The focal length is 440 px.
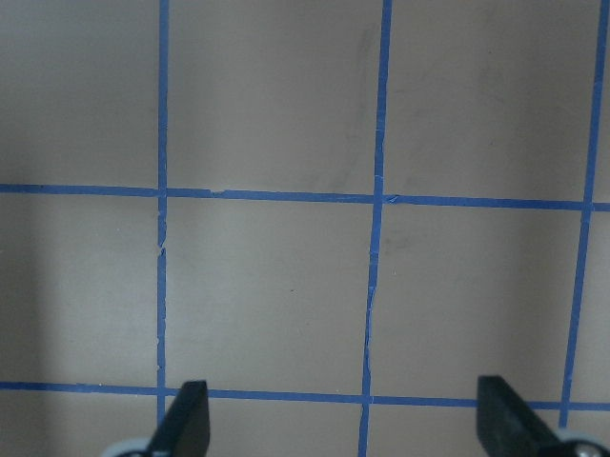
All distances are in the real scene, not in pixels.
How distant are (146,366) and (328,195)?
295mm

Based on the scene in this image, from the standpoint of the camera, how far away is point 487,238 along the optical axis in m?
0.504

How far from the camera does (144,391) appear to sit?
52.9 cm

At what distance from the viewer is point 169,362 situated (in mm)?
524

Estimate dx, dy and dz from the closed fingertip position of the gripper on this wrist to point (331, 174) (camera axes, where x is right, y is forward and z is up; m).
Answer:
(0.016, 0.336, 0.120)

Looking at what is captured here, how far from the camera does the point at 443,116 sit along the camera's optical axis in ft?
1.601

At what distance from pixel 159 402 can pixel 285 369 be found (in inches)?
6.18

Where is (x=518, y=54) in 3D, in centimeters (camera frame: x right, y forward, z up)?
(23.0, 47.9, 19.1)

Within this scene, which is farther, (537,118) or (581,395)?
(581,395)

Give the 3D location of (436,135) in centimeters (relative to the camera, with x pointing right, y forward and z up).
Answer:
(14.4, 49.0, 10.5)

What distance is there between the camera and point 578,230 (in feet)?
1.647

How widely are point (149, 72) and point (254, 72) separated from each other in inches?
4.57

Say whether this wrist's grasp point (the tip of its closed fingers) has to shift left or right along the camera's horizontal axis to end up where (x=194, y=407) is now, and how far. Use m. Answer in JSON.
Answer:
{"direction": "left", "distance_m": 0.045}

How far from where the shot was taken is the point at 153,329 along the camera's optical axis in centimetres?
51.9

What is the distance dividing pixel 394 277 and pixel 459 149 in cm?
16.2

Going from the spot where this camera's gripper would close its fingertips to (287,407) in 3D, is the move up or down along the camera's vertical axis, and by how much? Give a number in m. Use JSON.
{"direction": "down", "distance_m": 0.156}

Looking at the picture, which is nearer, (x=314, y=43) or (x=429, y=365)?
(x=314, y=43)

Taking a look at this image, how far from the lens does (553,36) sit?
1.563 ft

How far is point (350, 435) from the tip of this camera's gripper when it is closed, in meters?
0.421

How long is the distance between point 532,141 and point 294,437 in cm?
44.1

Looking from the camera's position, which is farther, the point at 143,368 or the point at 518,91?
the point at 143,368

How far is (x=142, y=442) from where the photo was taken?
537mm

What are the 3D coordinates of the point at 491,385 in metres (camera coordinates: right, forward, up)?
(0.057, 0.136, -0.048)

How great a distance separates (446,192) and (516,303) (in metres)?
0.154

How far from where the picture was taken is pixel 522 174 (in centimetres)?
49.5
